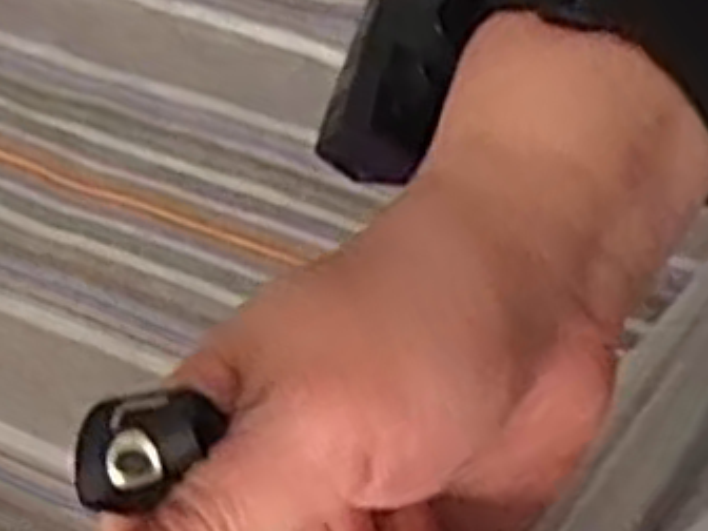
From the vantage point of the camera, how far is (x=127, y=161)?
492mm

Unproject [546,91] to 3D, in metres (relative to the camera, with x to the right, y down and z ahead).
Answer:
(0.038, -0.034, 0.284)

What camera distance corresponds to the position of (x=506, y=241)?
0.879 feet

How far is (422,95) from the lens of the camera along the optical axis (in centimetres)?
32.6

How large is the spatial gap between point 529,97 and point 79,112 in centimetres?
26.2

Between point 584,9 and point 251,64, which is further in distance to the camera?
point 251,64

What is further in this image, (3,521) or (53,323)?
(53,323)

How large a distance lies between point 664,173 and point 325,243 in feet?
0.63

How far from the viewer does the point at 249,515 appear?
25.1cm

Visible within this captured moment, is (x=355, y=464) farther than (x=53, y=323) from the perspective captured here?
No

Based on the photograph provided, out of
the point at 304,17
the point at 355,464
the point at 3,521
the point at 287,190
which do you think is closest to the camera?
the point at 355,464

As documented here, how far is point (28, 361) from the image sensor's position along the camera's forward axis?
0.43 m

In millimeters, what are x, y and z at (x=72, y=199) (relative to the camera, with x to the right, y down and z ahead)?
(-97, -23, 476)

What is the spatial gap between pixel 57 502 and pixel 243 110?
18.1 centimetres

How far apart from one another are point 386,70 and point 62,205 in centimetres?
17.9

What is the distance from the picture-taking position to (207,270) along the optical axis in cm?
45.8

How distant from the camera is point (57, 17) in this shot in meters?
0.55

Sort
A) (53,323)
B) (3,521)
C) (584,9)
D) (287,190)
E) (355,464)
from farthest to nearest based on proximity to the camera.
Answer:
(287,190)
(53,323)
(3,521)
(584,9)
(355,464)

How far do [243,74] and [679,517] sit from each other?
26.0 cm

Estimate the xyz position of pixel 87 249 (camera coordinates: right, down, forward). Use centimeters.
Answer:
(-8.9, -0.5, 46.0)

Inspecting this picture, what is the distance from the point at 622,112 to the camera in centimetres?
28.6

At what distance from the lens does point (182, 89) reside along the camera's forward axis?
1.720 feet

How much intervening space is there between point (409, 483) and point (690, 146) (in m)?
0.10
